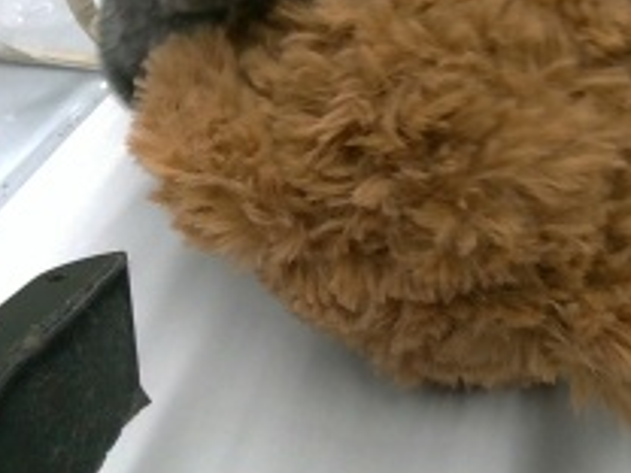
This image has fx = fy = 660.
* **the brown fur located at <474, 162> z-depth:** 12 centimeters
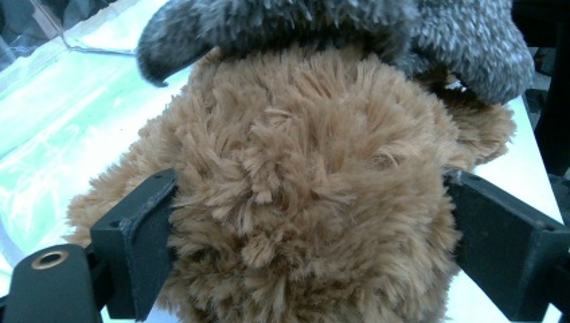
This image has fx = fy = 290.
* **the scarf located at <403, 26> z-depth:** 9 centimeters
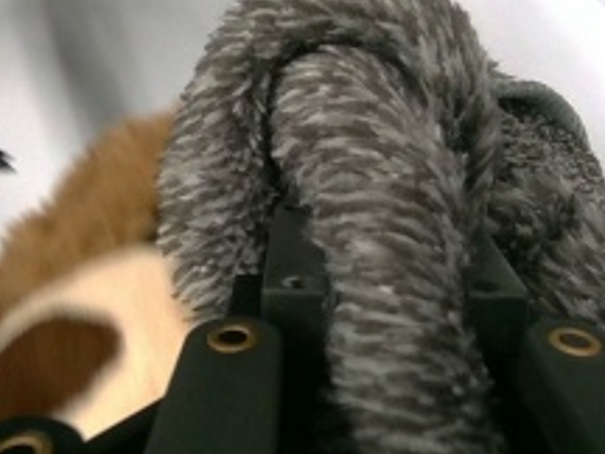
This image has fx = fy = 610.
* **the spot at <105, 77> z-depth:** 28 centimeters
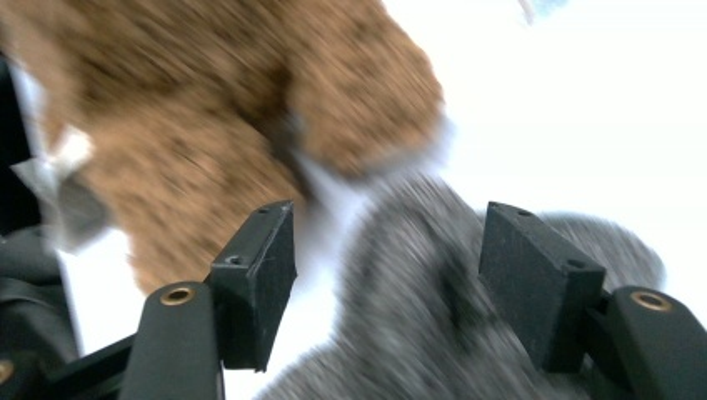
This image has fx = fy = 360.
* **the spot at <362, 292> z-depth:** 16 centimeters
